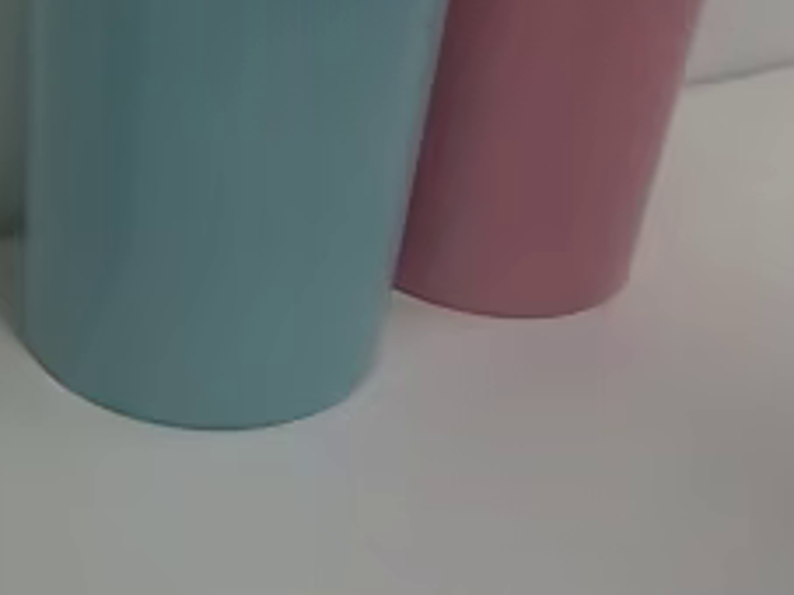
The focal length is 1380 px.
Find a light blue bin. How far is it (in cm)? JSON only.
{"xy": [236, 36], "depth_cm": 44.8}
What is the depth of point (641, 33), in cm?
57.0
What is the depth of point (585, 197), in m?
0.601
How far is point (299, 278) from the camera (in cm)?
49.8
